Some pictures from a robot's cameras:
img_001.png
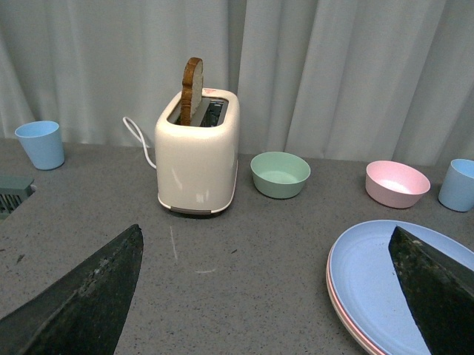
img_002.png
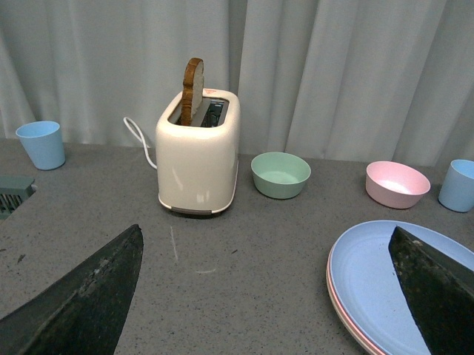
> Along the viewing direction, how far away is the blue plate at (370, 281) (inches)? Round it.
16 in
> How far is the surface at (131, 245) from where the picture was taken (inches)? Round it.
4 in
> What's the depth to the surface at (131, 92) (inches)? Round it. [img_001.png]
27 in
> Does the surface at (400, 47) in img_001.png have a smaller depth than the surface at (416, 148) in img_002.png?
Yep
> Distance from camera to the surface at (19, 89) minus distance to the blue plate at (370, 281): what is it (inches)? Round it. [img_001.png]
10 in
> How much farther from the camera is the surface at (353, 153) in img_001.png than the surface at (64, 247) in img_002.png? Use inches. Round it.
10 in
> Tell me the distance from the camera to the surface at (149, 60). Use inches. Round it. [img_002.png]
25 in
